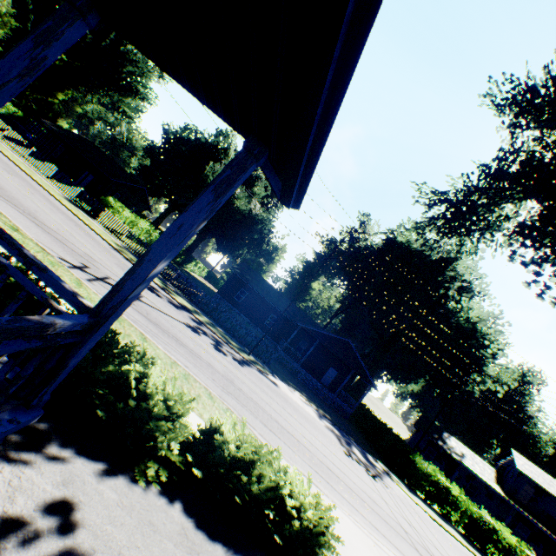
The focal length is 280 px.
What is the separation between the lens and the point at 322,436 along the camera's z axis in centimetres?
1503

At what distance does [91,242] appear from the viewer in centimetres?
1485

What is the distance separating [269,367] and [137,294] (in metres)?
20.8

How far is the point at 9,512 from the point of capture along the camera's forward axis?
109 inches

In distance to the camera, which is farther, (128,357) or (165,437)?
(128,357)

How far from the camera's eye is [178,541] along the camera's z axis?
3.80 metres

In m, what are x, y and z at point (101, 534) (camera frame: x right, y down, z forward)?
(-2.03, 2.94, 3.19)

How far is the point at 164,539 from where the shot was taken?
369 cm

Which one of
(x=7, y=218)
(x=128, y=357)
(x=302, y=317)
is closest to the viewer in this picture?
(x=128, y=357)

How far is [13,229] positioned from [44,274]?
27.4 feet

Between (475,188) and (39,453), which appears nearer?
(39,453)

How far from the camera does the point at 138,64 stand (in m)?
50.6

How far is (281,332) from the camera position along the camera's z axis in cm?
3500

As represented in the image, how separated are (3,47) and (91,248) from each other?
6024 centimetres

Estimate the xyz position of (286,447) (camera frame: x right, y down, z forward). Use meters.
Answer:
(0.29, 5.90, 9.66)

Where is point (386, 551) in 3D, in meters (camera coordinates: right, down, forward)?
(3.22, 8.13, 8.27)

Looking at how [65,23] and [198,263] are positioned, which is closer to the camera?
[65,23]

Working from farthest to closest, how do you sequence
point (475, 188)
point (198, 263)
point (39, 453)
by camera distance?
point (198, 263) → point (475, 188) → point (39, 453)

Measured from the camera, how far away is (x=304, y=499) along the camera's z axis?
17.6 ft

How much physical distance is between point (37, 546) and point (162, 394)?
7.79ft

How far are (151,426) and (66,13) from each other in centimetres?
549

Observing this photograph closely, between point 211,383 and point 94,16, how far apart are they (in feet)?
31.2

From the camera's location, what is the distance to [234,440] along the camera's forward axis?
5184mm
